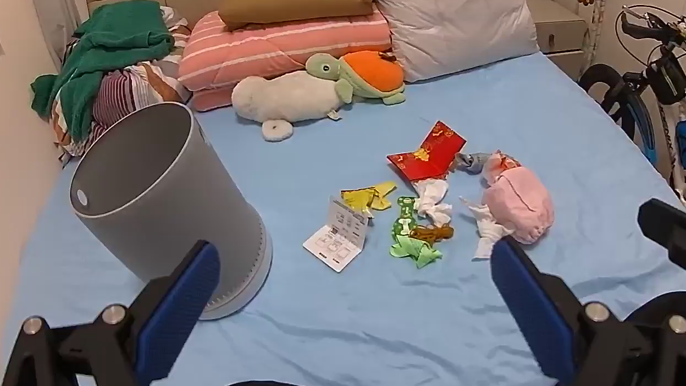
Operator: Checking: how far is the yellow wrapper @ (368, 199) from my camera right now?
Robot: 0.62 m.
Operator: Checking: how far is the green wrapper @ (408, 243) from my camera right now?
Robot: 0.54 m.
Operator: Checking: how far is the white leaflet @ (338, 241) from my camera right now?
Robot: 0.58 m.
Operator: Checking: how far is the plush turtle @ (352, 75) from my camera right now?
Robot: 0.82 m.
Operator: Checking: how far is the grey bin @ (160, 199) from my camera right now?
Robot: 0.33 m.
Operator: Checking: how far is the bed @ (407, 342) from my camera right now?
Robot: 0.43 m.
